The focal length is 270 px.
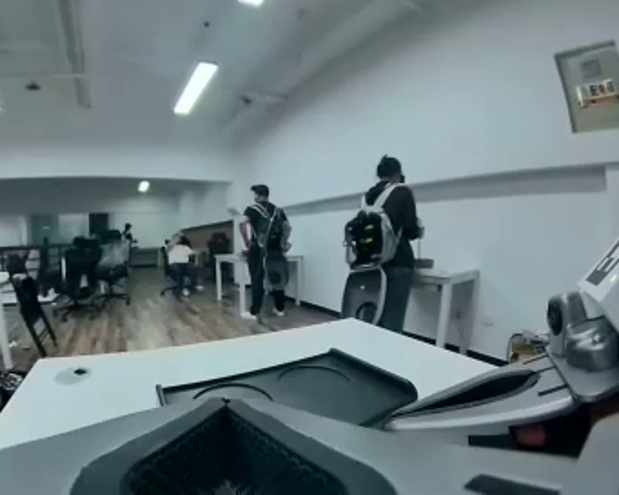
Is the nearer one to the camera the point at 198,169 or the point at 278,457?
the point at 278,457

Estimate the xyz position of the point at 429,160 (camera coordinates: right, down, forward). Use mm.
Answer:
(1036, -730, 2357)

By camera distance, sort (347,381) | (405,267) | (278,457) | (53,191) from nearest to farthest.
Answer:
(278,457), (347,381), (405,267), (53,191)

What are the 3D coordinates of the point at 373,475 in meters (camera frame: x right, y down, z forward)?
(0.018, 0.052, 0.054)

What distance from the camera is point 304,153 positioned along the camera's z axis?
3.489 metres

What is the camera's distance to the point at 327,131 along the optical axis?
3163mm

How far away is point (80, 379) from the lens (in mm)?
314

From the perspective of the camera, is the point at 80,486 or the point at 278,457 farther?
the point at 278,457

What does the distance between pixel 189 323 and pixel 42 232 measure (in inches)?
122.85

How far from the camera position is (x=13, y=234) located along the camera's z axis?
105.48 inches

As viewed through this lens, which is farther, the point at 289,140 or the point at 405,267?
the point at 289,140

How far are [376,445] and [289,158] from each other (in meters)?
3.860

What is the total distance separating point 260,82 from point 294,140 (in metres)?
0.946

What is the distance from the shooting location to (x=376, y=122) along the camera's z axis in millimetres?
2681

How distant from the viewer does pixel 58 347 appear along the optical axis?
1.669 meters

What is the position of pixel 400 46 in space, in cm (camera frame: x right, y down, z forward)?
(94.9, -185.4, 235.8)

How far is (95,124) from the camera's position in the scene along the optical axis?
303.9 centimetres

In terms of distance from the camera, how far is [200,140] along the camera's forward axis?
4.228m

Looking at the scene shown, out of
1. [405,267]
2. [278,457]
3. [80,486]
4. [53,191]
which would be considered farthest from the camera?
[53,191]

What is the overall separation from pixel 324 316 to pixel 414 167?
1.934m

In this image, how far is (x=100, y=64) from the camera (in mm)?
2342

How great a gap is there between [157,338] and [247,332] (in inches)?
36.81

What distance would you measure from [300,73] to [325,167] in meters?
1.259
